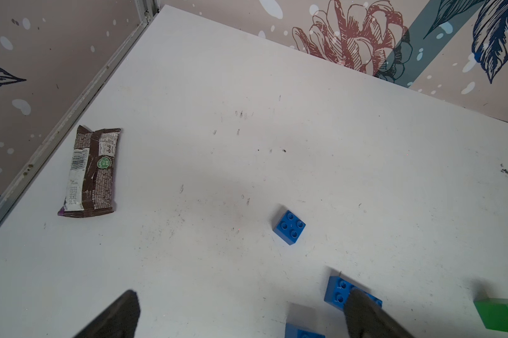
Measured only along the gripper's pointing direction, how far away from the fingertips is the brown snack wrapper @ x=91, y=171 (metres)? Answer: 0.193 metres forward.
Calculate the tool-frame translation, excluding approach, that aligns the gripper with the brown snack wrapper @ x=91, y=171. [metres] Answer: Aligning the claw with the brown snack wrapper @ x=91, y=171 in the end effector's frame takes 0.200 metres left and 0.030 metres down.
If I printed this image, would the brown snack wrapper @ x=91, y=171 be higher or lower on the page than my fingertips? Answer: In the image, the brown snack wrapper @ x=91, y=171 appears higher than the fingertips.
